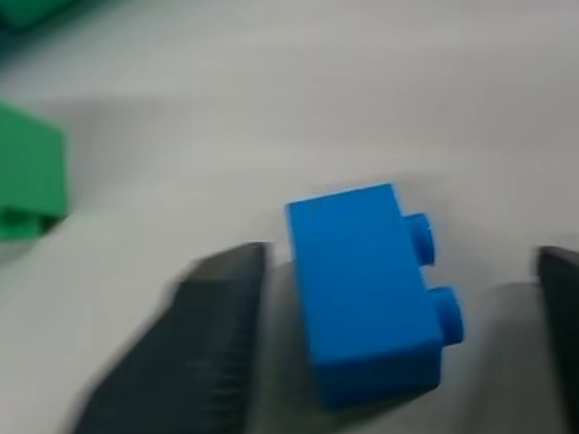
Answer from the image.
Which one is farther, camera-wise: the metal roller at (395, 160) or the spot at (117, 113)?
not in the image

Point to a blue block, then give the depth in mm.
(370, 292), 97 millimeters

